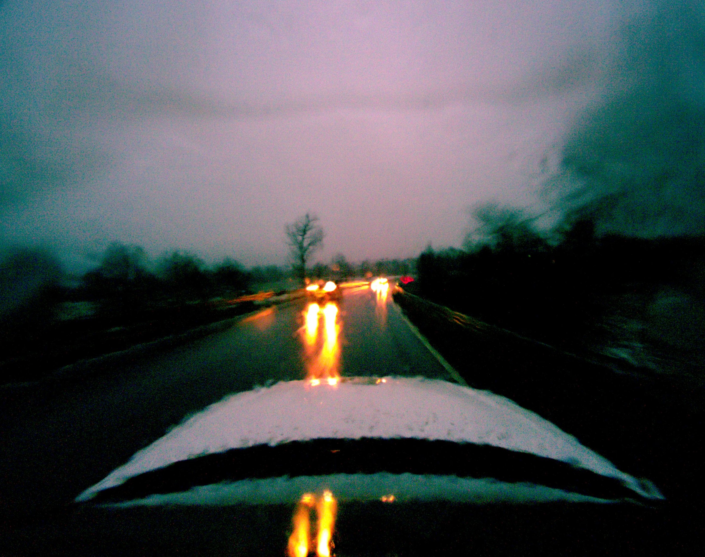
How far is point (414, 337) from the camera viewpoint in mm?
6931

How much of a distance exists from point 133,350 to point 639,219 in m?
10.9

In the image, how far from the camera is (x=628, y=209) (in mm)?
5249

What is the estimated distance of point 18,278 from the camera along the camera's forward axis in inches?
1219

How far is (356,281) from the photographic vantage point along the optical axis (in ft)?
163

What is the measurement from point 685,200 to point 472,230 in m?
8.20

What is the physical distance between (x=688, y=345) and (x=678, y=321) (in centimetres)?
48

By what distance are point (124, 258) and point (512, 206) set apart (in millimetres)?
50314

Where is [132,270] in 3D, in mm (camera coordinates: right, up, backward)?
(-34224, 923, -40173)

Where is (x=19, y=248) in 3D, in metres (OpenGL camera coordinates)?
(-39.82, 3.30, -31.05)

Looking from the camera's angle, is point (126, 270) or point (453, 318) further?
point (126, 270)

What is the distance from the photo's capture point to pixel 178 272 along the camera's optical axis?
18787 millimetres

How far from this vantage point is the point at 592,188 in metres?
7.25

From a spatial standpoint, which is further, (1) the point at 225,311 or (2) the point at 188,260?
(2) the point at 188,260

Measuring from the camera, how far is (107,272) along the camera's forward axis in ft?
123

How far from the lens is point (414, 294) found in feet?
44.3

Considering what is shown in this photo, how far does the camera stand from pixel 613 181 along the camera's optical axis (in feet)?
18.2

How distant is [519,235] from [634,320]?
3.95 m

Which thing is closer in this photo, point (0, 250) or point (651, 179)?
point (651, 179)

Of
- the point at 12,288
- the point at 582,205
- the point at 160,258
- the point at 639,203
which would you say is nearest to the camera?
the point at 639,203

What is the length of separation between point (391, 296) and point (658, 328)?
1705cm

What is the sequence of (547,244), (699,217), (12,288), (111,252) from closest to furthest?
(699,217) < (547,244) < (12,288) < (111,252)

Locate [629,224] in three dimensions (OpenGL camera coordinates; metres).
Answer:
(5.38, 1.02, -5.22)
